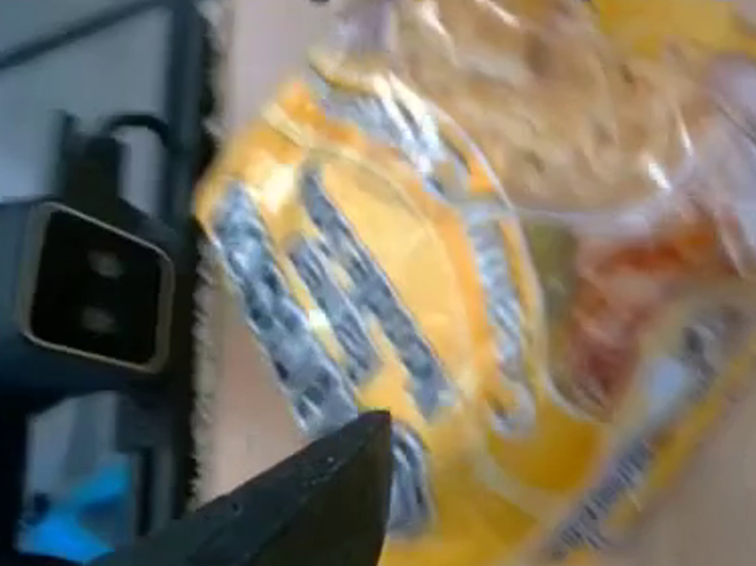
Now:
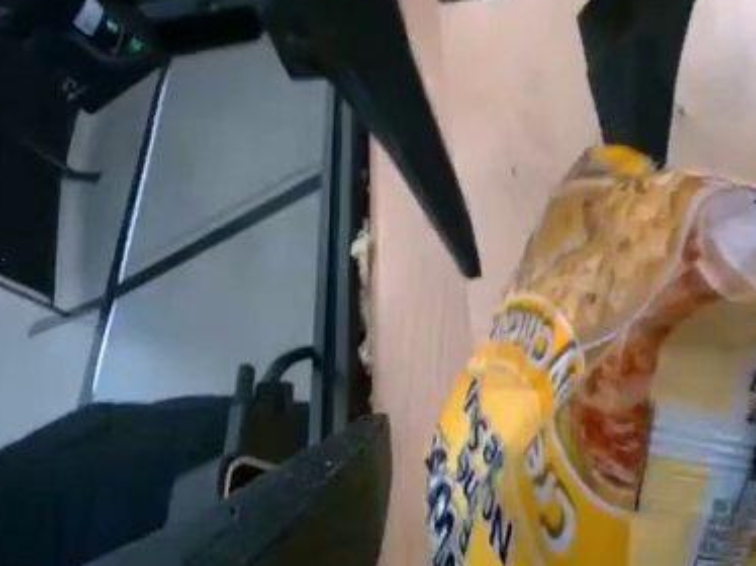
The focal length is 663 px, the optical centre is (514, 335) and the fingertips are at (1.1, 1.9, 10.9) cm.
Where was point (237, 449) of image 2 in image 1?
[57, 195]
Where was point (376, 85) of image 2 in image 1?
out of view
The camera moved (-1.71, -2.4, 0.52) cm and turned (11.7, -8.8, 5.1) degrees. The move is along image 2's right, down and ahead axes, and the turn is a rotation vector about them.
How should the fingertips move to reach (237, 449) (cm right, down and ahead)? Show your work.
Match in image 1: (57, 195)
Lens distortion: small
Corrected for the turn = (57, 195) rotated by (-11.7, 8.8, -5.1) degrees = (196, 371)
Shift in y = 371 - 449 = -78 px
Pixels from centre = 371 - 335 = 36 px
Depth = (focal length · move down - pixels from centre · move ahead) / shift = (663 · (-2.4) - 36 · 0.52) / (-78) = (-1591.2 - 18.72) / (-78) = -1609.92 / (-78) = 20.6 cm
Right of the camera = (x - centre x) · depth / focal length = (237 - 514) · 20.6 / 663 = -8.6 cm
Down from the camera = (y - centre y) · depth / focal length = (449 - 335) · 20.6 / 663 = 3.5 cm
Offset = (right, down, depth) - fingertips = (-8.6, 3.5, 20.6) - (1.1, 1.9, 10.9) = (-9.7, 1.6, 9.7) cm
Would closing now pinch that exact spot? no
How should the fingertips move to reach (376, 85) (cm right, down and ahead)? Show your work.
Match in image 1: out of view, so can't triangulate
Estimated depth ≈ 15.2 cm
Right of the camera = (x - centre x) · depth / focal length = (376 - 514) · 15.2 / 663 = -3.2 cm
Down from the camera = (y - centre y) · depth / focal length = (85 - 335) · 15.2 / 663 = -5.7 cm
Offset = (right, down, depth) - fingertips = (-3.2, -5.7, 15.2) - (1.1, 1.9, 10.9) = (-4.3, -7.6, 4.3) cm
Would closing now pinch that exact spot? no
